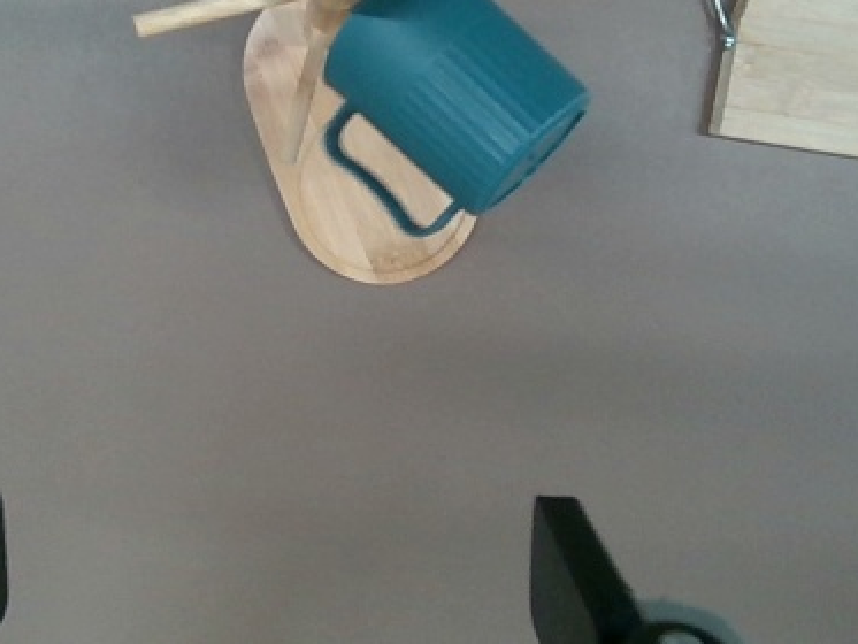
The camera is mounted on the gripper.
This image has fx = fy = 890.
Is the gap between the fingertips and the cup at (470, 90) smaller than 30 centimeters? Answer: yes
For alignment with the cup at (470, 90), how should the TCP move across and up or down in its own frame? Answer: right 7.1 centimeters; up 9.4 centimeters
